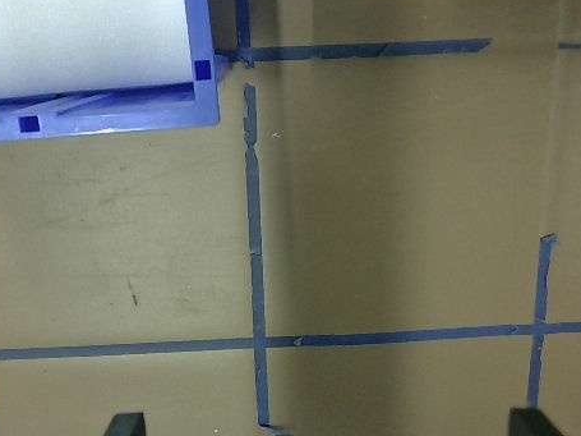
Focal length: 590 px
- What's the straight distance from the point at (30,93) over to the point at (187,246), in centimetres? No need to be exact. Return JSON.
- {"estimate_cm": 16}
- How far back from the lens is the point at (187,246), in centimetres? No need to be exact. Return JSON.
- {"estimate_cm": 48}
- The point at (467,129) to the point at (377,365), how far, in centimetres? No need to be exact. Return JSON.
- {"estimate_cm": 21}
- Could you work out the distance between the point at (174,299) and the point at (372,304), in centimetres? No need to be exact. Return JSON.
- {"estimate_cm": 16}
- What distance is the point at (377,365) from the camera at, in centimetres? No need to be exact. Return JSON.
- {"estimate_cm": 51}
- If I'm looking through this camera, how far away is the point at (467,129), in centimetres? No need to be exact. Return JSON.
- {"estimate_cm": 46}
- Work out how far the point at (30,93) is from the camera's viewpoint. In centimetres, please. No need to be exact. Return JSON.
- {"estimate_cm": 41}
